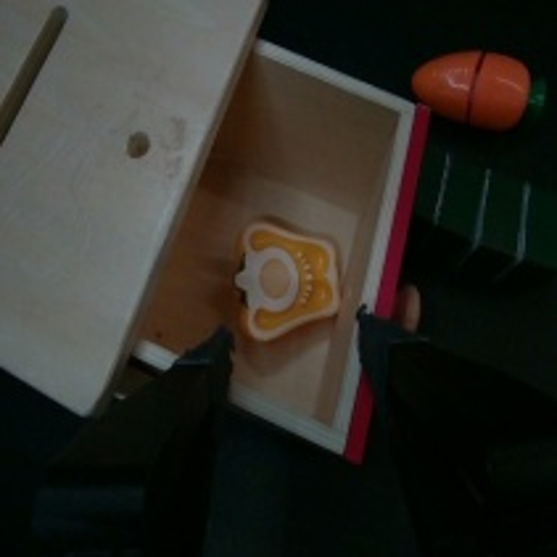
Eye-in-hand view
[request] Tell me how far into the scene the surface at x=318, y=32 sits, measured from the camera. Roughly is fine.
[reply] roughly 11 inches
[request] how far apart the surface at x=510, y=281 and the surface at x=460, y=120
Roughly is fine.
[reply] roughly 3 inches
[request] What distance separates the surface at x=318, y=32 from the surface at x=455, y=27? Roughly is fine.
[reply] roughly 4 inches
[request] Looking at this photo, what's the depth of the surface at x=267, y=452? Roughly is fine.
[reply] roughly 9 inches
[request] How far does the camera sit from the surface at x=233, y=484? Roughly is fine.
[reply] roughly 9 inches
